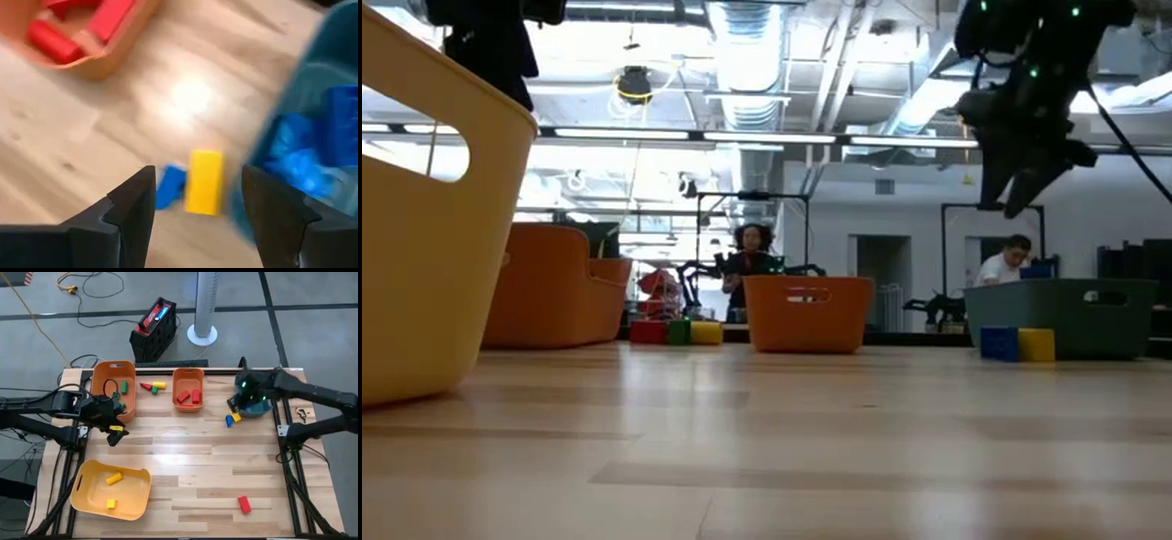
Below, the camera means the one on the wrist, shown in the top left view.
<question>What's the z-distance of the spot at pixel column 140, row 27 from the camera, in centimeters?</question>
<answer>26.5 centimeters</answer>
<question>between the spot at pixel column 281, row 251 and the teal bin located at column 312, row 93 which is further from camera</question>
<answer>The teal bin located at column 312, row 93</answer>
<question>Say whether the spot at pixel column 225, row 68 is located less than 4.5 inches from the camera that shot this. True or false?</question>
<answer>False</answer>
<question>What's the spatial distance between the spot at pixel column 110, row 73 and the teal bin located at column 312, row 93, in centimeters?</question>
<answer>22.0 centimeters</answer>
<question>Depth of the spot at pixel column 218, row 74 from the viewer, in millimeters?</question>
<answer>267 millimeters</answer>
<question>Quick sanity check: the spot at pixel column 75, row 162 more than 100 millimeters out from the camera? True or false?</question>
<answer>True</answer>
